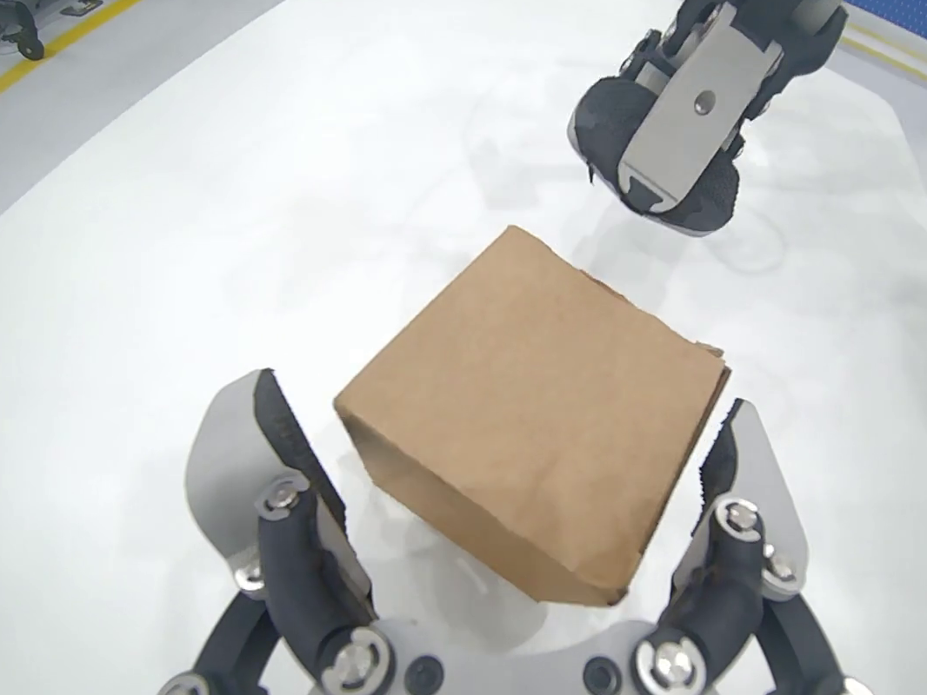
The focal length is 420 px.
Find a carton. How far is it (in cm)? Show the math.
Position in the image: (528, 420)
Endpoints: (397, 334), (668, 500)
Span in pixels = sqrt((668 - 397)^2 + (500 - 334)^2) = 318 px
True span ≈ 7.9 cm
Depth = focal length * true span / span in pixels = 420 * 7.9 / 318 = 10.4 cm
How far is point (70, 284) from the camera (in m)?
0.180
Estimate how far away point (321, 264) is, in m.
0.210
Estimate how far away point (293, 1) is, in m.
0.316
